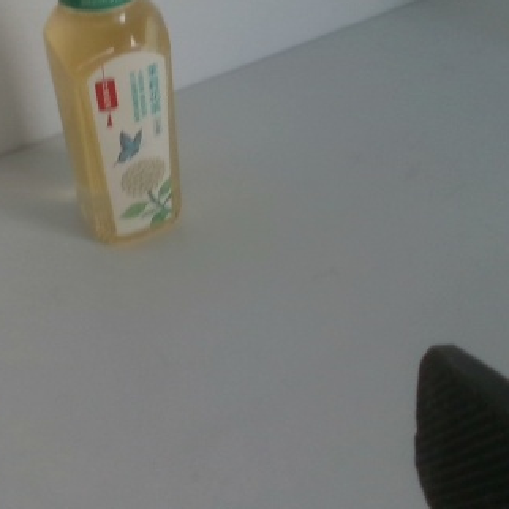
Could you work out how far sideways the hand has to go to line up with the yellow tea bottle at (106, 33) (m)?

Left 0.041 m.

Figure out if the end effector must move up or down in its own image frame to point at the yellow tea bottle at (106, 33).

Up.

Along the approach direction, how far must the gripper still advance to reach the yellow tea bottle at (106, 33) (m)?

0.265 m.

